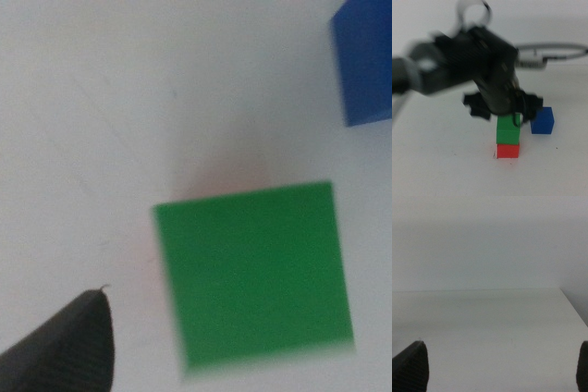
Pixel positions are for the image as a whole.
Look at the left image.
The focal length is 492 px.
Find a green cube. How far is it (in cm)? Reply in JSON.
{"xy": [255, 271], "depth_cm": 14.3}
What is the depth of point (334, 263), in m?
0.15
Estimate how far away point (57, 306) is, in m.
0.23
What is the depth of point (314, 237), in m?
0.15
